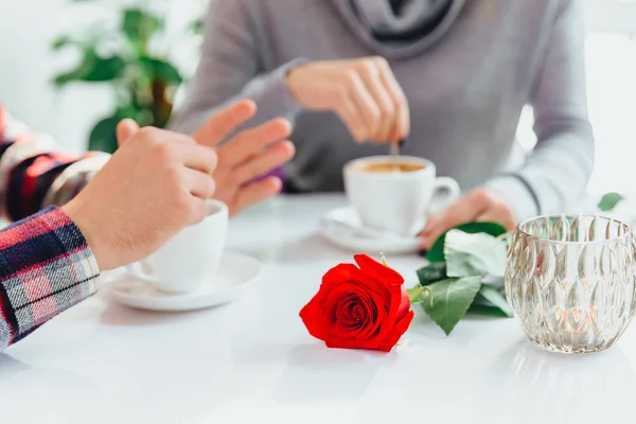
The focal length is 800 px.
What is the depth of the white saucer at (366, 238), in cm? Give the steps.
Endpoints: (325, 212), (412, 252)
Physical span ≈ 12.7 cm
Span in pixels = √((412 − 325)² + (252 − 212)²) = 96 px
Depth = focal length × physical span ÷ span in pixels = 800 × 12.7 ÷ 96 = 105.8 cm
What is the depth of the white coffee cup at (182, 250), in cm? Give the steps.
Endpoints: (140, 279), (227, 206)
Physical span ≈ 12.0 cm
Span in pixels = √((227 − 140)² + (279 − 206)²) = 114 px
Depth = focal length × physical span ÷ span in pixels = 800 × 12.0 ÷ 114 = 84.2 cm
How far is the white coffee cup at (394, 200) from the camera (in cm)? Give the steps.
Endpoints: (346, 193), (459, 193)
Physical span ≈ 15.4 cm
Span in pixels = 459 − 346 = 113 px
Depth = focal length × physical span ÷ span in pixels = 800 × 15.4 ÷ 113 = 109.0 cm
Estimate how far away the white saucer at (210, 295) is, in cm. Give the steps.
Endpoints: (107, 295), (261, 264)
Physical span ≈ 17.1 cm
Span in pixels = √((261 − 107)² + (295 − 264)²) = 157 px
Depth = focal length × physical span ÷ span in pixels = 800 × 17.1 ÷ 157 = 87.1 cm
